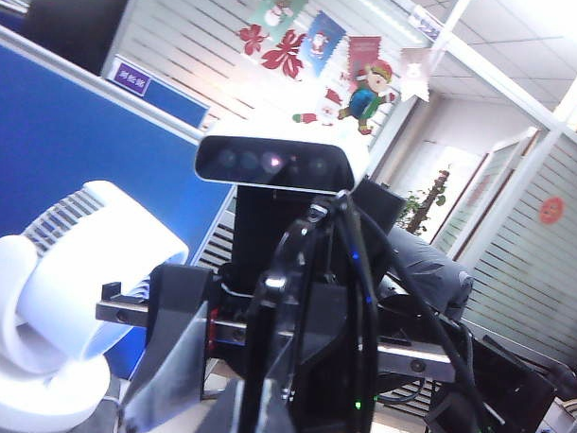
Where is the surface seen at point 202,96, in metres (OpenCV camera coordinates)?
(-0.334, -0.467, 1.680)

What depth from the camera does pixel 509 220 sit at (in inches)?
87.25

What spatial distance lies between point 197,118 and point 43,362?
3.916ft

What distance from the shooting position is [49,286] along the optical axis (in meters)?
0.474

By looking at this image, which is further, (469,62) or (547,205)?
(547,205)

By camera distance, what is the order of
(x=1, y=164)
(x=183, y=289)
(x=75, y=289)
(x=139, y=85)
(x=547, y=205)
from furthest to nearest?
(x=547, y=205), (x=139, y=85), (x=1, y=164), (x=75, y=289), (x=183, y=289)

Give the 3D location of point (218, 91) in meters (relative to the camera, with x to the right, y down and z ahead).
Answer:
(-0.272, -0.491, 1.686)

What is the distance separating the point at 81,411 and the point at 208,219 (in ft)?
1.018

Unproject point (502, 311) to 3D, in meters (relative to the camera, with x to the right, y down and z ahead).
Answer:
(1.171, 0.520, 2.347)

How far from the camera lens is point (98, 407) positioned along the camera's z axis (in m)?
0.626

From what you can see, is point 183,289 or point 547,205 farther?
point 547,205

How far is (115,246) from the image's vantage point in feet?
1.622

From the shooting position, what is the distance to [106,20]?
26.13 inches

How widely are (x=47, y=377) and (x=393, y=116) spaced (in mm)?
1595

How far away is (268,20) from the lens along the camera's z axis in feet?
5.407

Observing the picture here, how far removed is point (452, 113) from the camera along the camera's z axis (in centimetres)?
228.6

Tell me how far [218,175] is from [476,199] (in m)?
2.319

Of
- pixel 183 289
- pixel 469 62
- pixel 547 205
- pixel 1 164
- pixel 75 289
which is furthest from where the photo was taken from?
pixel 547 205

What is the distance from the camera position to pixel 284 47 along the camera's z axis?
1.679 metres

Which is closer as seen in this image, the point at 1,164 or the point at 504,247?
the point at 1,164

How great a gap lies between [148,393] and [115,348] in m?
0.636

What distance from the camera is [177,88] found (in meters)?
1.659

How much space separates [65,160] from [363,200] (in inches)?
20.24
